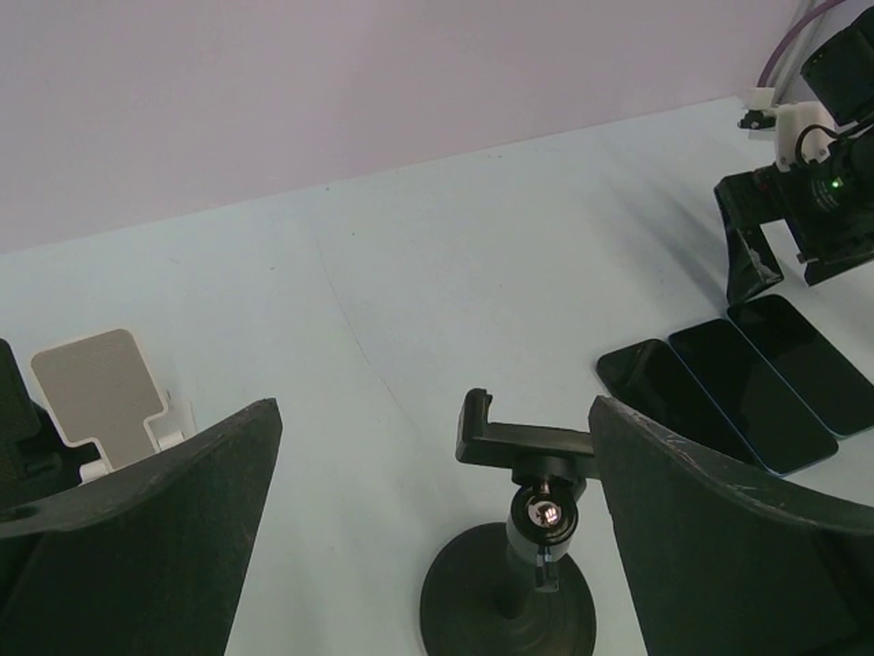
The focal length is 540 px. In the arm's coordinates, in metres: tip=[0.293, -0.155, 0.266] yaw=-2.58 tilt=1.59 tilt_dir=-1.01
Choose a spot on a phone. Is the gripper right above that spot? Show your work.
Phone: at (774, 422)
Spot straight below the gripper: (437, 612)
Gap right in the image: about 0.275 m
Gap up in the image: about 0.139 m
Image right, in the arm's axes = (cos(yaw), sin(yaw)) = (cos(-2.58), sin(-2.58)) = (-0.846, -0.533)
Image up, in the arm's axes = (-sin(yaw), cos(yaw)) = (0.533, -0.846)
Move = gap right * image right + gap up * image up = 0.275 * (-0.846, -0.533) + 0.139 * (0.533, -0.846) = (-0.159, -0.264) m
Goal = tip + move = (0.293, -0.155) + (-0.159, -0.264) = (0.134, -0.419) m
Distance to move = sqrt((-0.159)^2 + (-0.264)^2) = 0.308 m
Lined up (within 0.02 m)? 0.308 >= 0.02, so no
